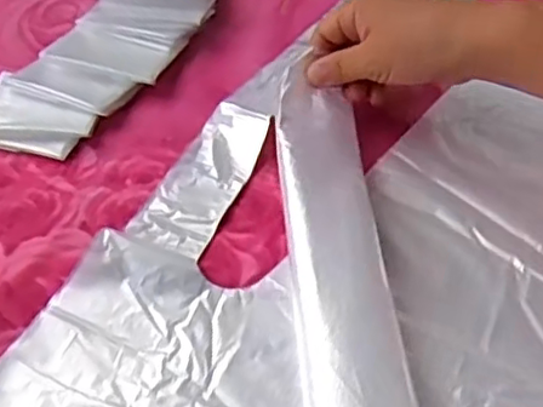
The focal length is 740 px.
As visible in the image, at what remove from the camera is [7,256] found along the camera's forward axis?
42.8 centimetres

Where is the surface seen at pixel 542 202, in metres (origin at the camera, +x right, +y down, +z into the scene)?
(0.155, 0.000, 0.419)

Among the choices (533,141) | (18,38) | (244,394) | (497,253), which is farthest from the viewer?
(18,38)

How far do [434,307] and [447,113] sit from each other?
5.63 inches

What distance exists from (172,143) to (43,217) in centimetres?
9.2

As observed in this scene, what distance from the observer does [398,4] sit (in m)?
0.423

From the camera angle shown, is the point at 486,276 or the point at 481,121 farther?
the point at 481,121

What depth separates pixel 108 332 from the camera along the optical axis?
1.286 ft

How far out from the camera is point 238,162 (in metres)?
0.455

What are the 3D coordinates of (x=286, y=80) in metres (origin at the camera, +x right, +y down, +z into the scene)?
(0.009, -0.076, 0.455)

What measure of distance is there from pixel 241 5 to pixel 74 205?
216mm

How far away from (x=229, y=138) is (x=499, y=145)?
0.552ft

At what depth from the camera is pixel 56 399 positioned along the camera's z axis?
370mm

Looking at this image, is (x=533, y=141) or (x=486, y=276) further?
(x=533, y=141)

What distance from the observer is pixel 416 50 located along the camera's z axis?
1.319 feet

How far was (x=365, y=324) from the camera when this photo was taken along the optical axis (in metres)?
0.352

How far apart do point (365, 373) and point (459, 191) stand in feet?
0.468

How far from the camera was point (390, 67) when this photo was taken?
417 mm

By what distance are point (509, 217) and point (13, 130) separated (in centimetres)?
31.5

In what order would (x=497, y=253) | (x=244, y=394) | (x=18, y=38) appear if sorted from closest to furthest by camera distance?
1. (x=244, y=394)
2. (x=497, y=253)
3. (x=18, y=38)

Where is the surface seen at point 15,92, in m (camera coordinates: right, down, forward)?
(-0.172, -0.075, 0.497)

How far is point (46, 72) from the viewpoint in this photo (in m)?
0.502

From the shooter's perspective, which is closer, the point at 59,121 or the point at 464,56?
the point at 464,56
